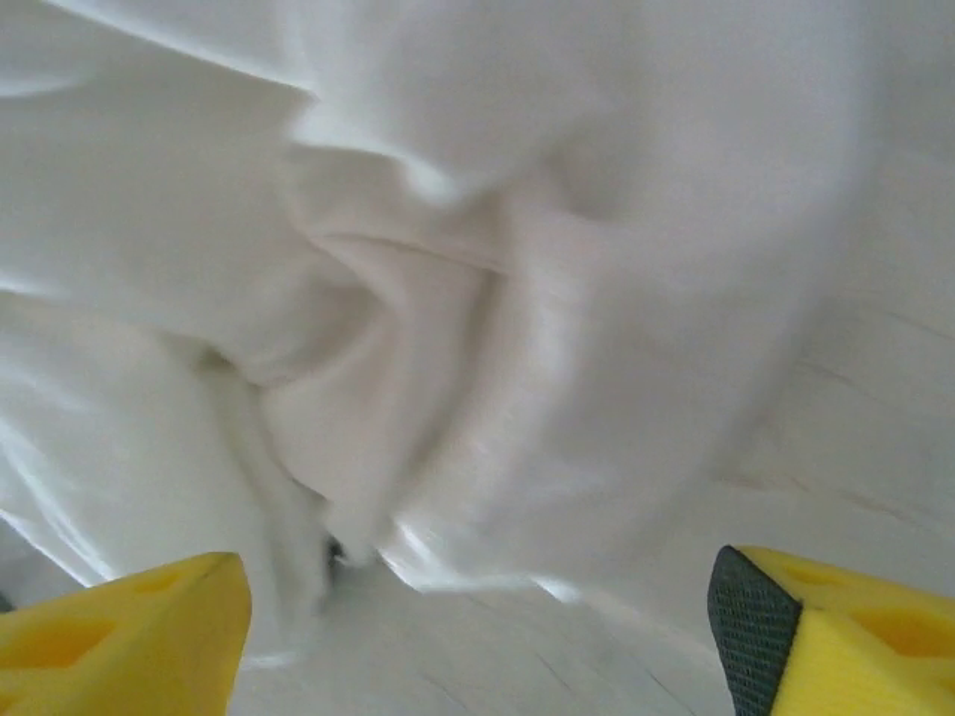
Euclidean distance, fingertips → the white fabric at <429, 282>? Roughly 2.9 inches.
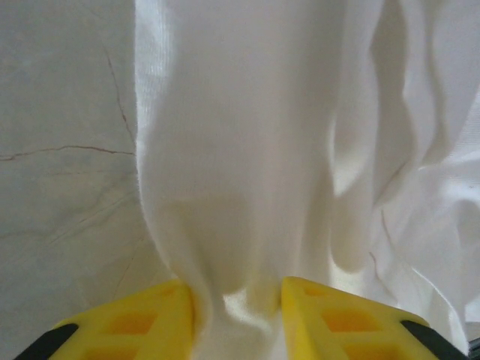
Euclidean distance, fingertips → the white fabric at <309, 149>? Roughly 2.1 inches.
